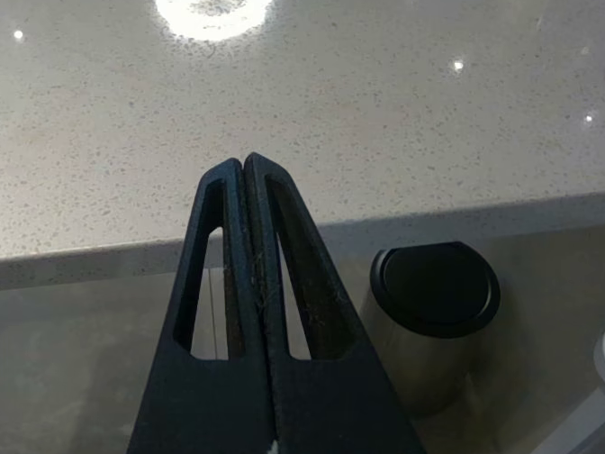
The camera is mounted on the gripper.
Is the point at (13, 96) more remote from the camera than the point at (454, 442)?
no
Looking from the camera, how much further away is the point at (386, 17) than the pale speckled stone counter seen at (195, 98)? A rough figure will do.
by 0.08 meters
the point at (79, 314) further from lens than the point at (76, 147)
yes
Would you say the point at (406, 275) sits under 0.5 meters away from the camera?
no
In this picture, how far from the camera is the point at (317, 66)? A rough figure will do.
The depth is 0.50 meters.
